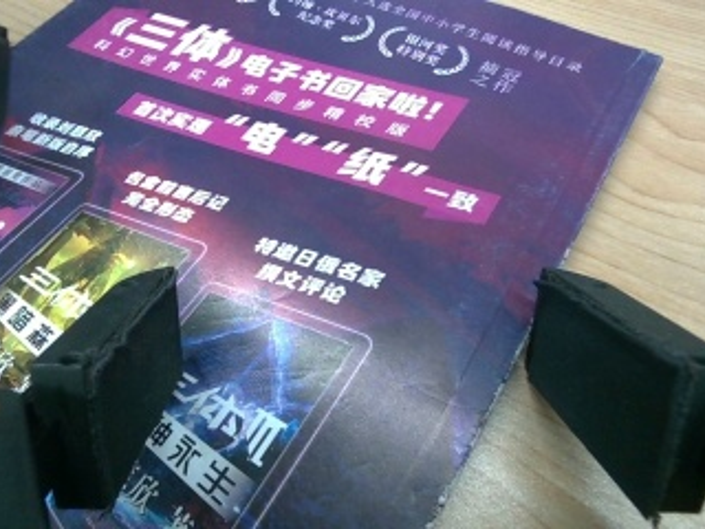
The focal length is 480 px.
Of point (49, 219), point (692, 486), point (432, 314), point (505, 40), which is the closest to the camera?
point (692, 486)

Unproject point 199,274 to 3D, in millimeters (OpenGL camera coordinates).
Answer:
(-37, -2, -112)

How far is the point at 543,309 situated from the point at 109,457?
0.072 metres

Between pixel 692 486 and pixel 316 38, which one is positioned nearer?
pixel 692 486

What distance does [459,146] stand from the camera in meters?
0.130

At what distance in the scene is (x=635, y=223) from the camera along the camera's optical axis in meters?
0.124

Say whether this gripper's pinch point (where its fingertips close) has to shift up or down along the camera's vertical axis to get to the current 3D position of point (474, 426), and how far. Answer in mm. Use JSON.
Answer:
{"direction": "down", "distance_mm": 21}

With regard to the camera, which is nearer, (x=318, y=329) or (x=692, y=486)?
(x=692, y=486)

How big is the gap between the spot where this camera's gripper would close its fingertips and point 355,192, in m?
0.027

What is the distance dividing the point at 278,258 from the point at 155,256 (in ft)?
0.099

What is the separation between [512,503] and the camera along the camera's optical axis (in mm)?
94

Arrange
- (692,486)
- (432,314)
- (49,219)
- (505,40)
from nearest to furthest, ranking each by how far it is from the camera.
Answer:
1. (692,486)
2. (432,314)
3. (49,219)
4. (505,40)

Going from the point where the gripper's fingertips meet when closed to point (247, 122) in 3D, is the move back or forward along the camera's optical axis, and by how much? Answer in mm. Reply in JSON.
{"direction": "forward", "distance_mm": 25}

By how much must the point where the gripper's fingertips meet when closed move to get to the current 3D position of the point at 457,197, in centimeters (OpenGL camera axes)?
(2.7, 2.3, -0.9)

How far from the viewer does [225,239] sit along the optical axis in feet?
0.387

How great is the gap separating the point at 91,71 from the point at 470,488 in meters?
0.166

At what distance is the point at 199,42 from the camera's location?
0.517 feet

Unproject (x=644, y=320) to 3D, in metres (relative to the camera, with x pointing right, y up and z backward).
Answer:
(0.041, -0.008, -0.071)

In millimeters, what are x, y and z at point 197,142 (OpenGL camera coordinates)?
(-45, 35, -135)

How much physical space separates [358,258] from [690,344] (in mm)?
65

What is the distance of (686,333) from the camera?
6.8 cm

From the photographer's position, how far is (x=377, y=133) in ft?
0.438

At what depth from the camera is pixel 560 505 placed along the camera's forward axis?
0.094 meters

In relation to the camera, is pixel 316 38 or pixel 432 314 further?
pixel 316 38

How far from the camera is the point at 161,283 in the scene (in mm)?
82

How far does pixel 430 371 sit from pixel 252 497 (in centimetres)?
4.0

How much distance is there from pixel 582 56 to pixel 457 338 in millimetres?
105
